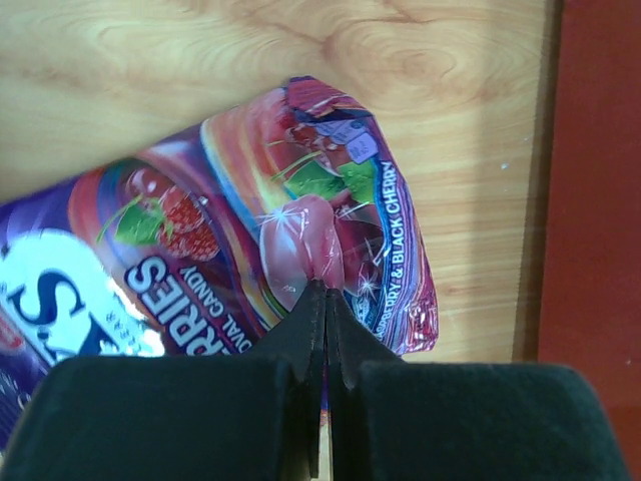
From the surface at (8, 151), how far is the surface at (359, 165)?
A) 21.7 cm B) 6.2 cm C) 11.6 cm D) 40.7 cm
C

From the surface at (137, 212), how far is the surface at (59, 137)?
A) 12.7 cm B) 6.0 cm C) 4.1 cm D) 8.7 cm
C

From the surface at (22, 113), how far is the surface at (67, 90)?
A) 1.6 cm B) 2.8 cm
A

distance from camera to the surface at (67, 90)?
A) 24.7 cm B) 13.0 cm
B

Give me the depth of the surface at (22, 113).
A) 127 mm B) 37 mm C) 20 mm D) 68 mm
A

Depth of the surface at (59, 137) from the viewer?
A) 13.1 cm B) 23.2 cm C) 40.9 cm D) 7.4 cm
A

